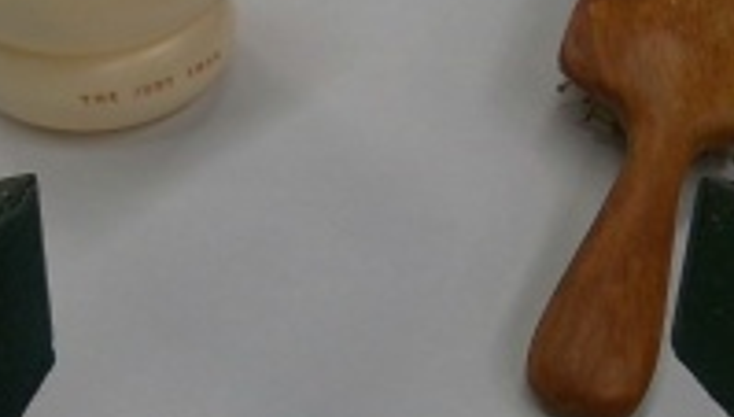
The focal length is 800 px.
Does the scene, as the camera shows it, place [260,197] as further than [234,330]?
Yes

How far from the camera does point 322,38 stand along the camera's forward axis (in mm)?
329

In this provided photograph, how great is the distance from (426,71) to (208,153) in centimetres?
9.6

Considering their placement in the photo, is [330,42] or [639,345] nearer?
[639,345]

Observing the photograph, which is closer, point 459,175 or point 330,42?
point 459,175

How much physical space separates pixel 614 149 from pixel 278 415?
0.524 ft

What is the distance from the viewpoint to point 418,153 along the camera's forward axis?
28.5 centimetres

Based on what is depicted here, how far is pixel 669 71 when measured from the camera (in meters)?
0.27

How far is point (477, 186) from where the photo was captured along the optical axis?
0.904ft

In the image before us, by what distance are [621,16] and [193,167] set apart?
15.7cm

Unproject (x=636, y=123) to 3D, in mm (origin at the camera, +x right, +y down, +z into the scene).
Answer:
(84, -27, 264)

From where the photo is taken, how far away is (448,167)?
0.28m

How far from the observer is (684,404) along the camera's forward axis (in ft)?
0.73

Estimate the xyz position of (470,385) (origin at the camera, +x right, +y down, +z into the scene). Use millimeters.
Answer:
(27, 48, 220)

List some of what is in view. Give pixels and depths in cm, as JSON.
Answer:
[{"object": "brush", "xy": [698, 5], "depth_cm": 28.6}]

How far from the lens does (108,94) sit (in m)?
0.26

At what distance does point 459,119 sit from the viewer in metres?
0.30
